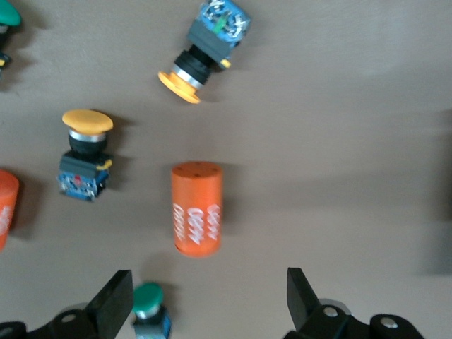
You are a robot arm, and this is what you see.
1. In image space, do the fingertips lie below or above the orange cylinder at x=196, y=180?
below
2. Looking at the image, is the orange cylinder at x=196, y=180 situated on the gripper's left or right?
left
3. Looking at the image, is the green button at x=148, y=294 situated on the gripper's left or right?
left
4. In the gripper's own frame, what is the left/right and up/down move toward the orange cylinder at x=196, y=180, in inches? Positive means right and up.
(-0.6, 2.0)
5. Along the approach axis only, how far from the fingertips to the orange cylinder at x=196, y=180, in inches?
2.7
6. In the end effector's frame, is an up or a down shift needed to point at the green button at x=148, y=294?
down
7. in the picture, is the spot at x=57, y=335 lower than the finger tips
yes
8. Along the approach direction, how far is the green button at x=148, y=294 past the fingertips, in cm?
13.4
